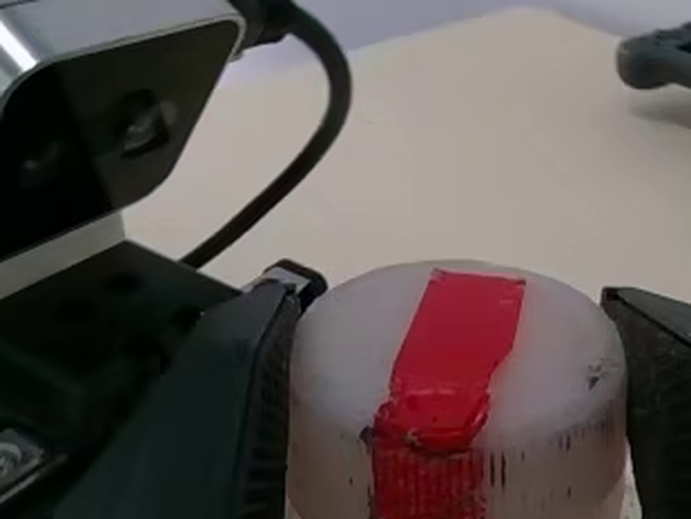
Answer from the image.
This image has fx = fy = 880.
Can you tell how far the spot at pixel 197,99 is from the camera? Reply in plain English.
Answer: Roughly 14.3 cm from the viewpoint.
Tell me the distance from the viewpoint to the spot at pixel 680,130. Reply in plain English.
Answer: Roughly 61.5 cm from the viewpoint.
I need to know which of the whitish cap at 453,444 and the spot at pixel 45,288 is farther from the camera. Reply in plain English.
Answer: That's the spot at pixel 45,288.
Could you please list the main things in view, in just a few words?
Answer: Gripper jaws, capped container, camera-like device, cable, pale surface, dark object
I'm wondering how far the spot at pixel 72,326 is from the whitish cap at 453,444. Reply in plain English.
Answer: Looks like 8.9 cm.
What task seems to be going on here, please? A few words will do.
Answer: Gripping a cap, perhaps to turn it
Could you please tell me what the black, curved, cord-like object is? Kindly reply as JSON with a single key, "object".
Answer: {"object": "cable"}
